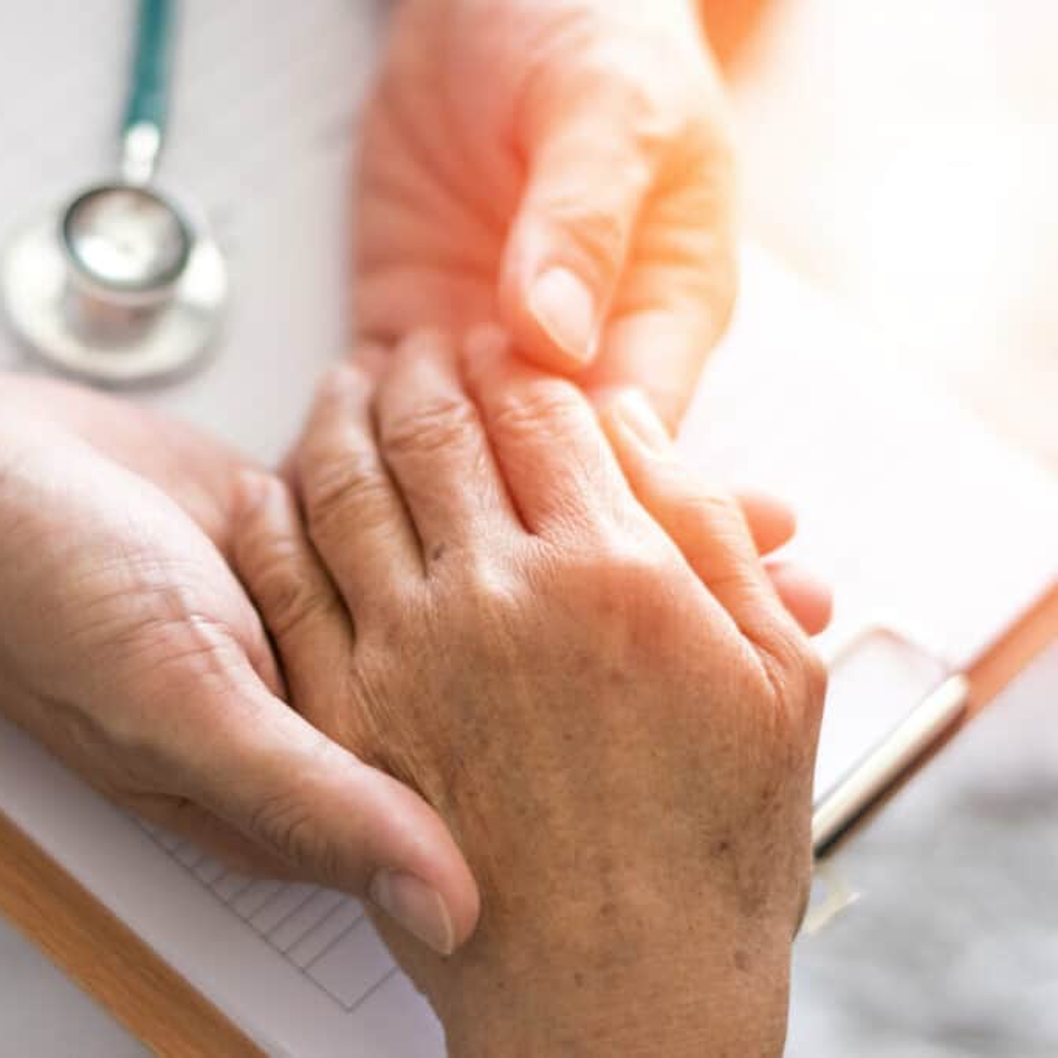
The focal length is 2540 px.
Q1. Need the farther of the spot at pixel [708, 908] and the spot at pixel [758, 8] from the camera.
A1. That's the spot at pixel [758, 8].

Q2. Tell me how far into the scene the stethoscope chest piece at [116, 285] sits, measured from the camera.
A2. It's roughly 49.3 centimeters from the lens.

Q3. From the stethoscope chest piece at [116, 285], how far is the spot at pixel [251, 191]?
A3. I get 4.8 centimeters.

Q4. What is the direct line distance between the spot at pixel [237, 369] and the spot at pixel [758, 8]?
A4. approx 16.4 centimeters

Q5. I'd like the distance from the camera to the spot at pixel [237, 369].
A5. It's 50.7 centimeters away.

